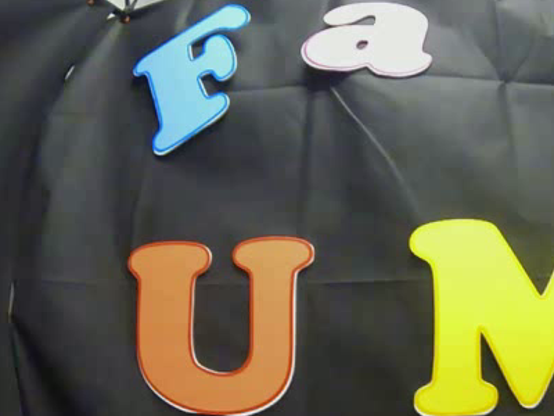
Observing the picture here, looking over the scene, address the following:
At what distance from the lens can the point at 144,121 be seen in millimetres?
795

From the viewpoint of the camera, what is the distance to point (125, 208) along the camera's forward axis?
0.74 metres

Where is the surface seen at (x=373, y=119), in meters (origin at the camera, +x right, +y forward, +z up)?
(0.137, 0.656, 0.154)

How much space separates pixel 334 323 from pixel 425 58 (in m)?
0.50

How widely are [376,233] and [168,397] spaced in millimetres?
412

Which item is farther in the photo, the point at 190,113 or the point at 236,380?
the point at 190,113

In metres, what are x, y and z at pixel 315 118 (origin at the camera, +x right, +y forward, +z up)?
(0.053, 0.700, 0.162)

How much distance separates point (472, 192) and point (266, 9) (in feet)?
1.96

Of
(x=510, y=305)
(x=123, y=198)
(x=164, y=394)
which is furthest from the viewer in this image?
(x=123, y=198)

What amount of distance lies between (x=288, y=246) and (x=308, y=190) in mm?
98

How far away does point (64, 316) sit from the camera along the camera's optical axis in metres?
0.68

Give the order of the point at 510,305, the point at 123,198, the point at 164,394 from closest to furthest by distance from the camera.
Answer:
the point at 510,305 → the point at 164,394 → the point at 123,198

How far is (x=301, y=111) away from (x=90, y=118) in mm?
432

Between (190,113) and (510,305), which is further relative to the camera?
(190,113)

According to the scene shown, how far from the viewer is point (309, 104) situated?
2.339ft

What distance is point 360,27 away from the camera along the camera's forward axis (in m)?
0.74

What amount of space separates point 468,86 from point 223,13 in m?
0.53

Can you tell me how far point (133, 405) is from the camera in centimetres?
61.5

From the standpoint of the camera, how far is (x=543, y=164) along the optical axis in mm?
559

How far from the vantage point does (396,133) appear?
2.089 ft

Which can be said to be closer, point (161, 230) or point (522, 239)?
point (522, 239)

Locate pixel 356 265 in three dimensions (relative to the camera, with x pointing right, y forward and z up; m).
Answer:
(0.107, 0.585, -0.088)

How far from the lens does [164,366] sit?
62.2cm
